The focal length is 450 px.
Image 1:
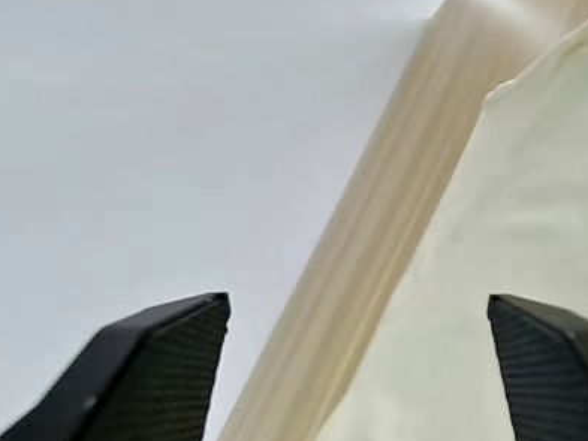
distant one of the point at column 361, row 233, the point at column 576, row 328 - The point at column 361, row 233.
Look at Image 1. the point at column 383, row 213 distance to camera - 0.52m.
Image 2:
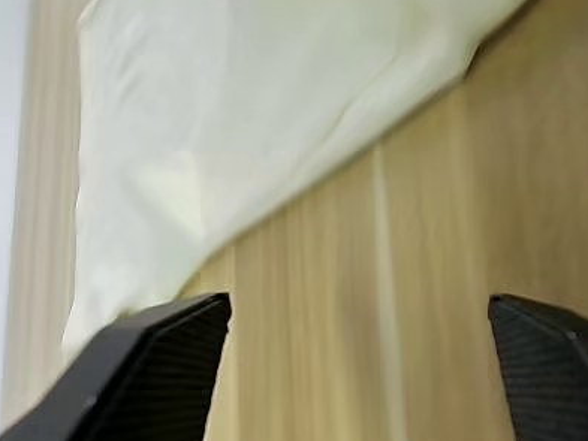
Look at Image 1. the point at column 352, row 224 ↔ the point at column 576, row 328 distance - 0.53m.
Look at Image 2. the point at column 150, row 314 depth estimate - 0.08m.
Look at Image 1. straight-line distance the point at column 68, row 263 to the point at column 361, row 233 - 0.37m.
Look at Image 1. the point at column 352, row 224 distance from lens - 0.59m.
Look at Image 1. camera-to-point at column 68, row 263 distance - 0.61m.
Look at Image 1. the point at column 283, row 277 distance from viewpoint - 0.67m.
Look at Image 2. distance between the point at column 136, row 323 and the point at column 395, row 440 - 0.09m.
